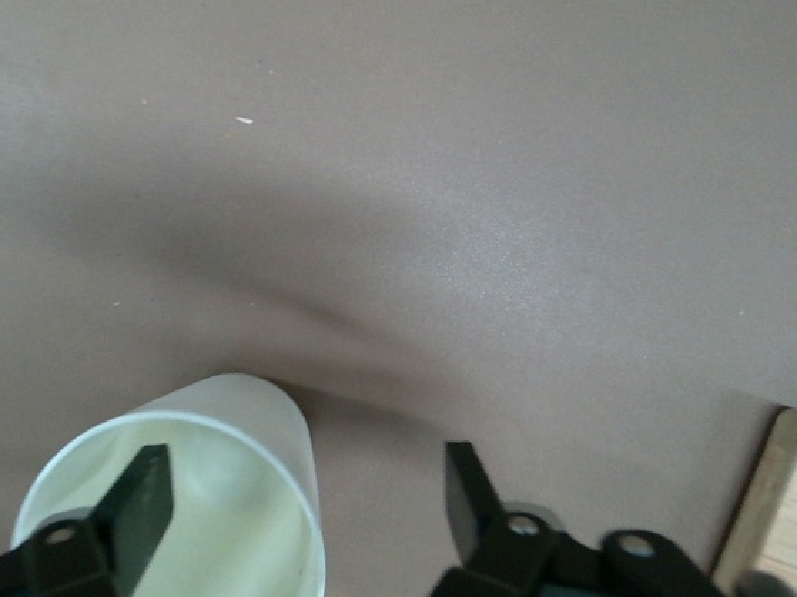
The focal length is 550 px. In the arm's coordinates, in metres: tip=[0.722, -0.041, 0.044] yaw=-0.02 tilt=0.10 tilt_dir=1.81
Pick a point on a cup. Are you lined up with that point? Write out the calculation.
Cup: at (244, 533)
Spot straight below the gripper: (307, 458)
Gap right in the picture ~ -0.026 m
Gap up in the picture ~ -0.042 m
Picture right, in the arm's axes = (cos(yaw), sin(yaw)) = (cos(-0.02), sin(-0.02)) = (1.000, -0.020)
Picture up, in the arm's axes = (-sin(yaw), cos(yaw)) = (0.020, 1.000)
Move = gap right * picture right + gap up * picture up = -0.026 * (1.000, -0.020) + (-0.042) * (0.020, 1.000) = (-0.027, -0.041) m
Goal = tip + move = (0.722, -0.041) + (-0.027, -0.041) = (0.695, -0.082) m
Length of the move = sqrt((-0.027)**2 + (-0.041)**2) = 0.049 m
Lined up (within 0.02 m)? 0.049 >= 0.02, so no
